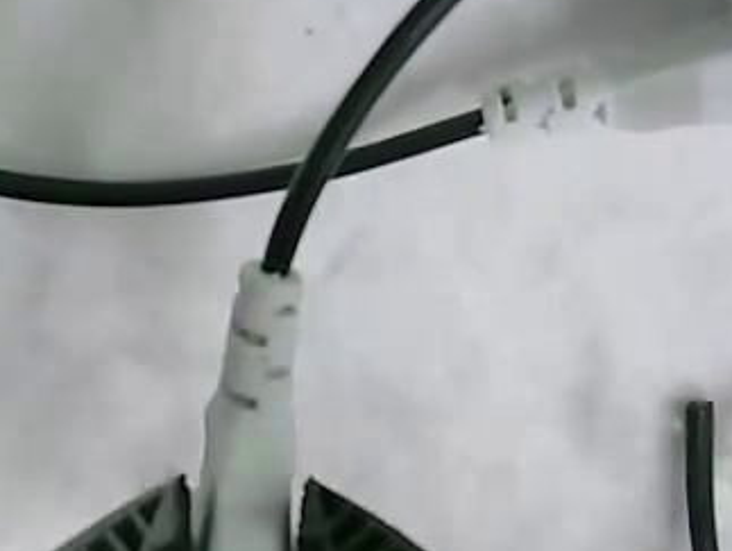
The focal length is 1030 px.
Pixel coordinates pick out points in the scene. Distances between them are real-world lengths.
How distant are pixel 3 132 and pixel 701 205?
3.58 inches

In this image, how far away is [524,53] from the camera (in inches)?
5.10

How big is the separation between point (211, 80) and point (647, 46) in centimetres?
5.3

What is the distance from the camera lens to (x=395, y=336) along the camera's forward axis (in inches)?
5.75

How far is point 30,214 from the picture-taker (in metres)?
0.13

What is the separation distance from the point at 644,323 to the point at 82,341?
7.9 cm

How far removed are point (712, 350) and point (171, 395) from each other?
3.04 inches

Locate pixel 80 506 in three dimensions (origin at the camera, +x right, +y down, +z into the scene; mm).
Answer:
(-45, 36, 156)

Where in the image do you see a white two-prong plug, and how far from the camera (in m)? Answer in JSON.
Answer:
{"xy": [245, 545], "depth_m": 0.116}

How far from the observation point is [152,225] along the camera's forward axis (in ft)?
0.44

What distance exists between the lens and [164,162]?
0.13 metres

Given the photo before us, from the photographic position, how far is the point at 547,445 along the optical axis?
6.15 inches

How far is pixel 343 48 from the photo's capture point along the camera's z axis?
12.7 cm

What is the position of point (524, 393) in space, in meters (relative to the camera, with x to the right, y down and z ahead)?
(0.023, 0.017, 0.152)

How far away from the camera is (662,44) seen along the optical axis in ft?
0.42
